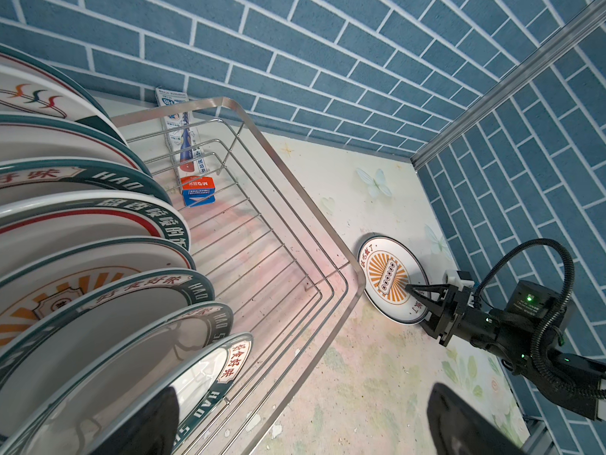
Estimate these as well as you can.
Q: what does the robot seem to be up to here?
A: it seems to be handling a plate next to a dish rack.
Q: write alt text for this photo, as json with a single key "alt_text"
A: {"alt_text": "a black robot gripper at a sunburst-patterned plate beside a wire rack of plates, with blue brick-patterned walls behind"}
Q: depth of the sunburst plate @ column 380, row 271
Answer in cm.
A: 51.5
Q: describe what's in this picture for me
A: a metal wire rack holds a row of white plates with dark green patterned rims, and a small blue and orange box sits near its far end. to the right, a black robot gripper is at a plate with an orange sunburst design on a pale floral surface. blue brick-patterned walls surround it all.
